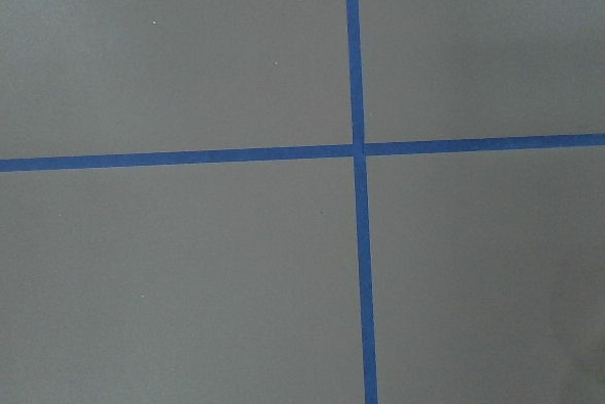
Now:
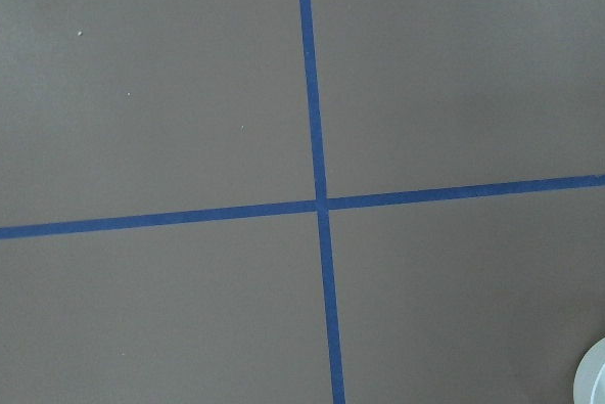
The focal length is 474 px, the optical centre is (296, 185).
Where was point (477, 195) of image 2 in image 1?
[526, 146]
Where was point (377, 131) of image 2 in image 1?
[422, 73]
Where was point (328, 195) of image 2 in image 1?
[366, 140]
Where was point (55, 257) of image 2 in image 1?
[74, 194]
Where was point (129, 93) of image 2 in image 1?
[156, 22]
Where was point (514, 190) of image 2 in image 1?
[566, 142]
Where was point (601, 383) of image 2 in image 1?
out of view
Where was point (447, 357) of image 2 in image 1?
[484, 314]
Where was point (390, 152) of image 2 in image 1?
[435, 97]
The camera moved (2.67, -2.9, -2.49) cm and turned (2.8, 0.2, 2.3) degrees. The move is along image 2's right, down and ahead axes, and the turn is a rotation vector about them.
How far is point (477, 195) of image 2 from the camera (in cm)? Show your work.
Same point in image 1: (526, 146)
Lens distortion: small
Without the rotation = (526, 146) rotated by (-2.8, -0.2, -2.3) degrees = (522, 160)
Disparity in x = 522 − 477 = 45 px
Pixels from centre = 522 − 296 = 226 px
Depth = (focal length × move right − pixels from centre × move ahead) / disparity = (474 × 2.67 − 226 × (-2.49)) / 45 = (1265.58 − (-562.74)) / 45 = 1828.32 / 45 = 40.6 cm
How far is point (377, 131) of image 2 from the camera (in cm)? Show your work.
Same point in image 1: (422, 73)
Lens distortion: small
Without the rotation = (422, 73) rotated by (-2.8, -0.2, -2.3) degrees = (415, 92)
Disparity in y = 92 − 131 = -39 px
Pixels from centre = 92 − 185 = -93 px
Depth = (focal length × move down − pixels from centre × move ahead) / disparity = (474 × (-2.9) − (-93) × (-2.49)) / (-39) = (-1374.6 − 231.57) / (-39) = -1606.17 / (-39) = 41.2 cm
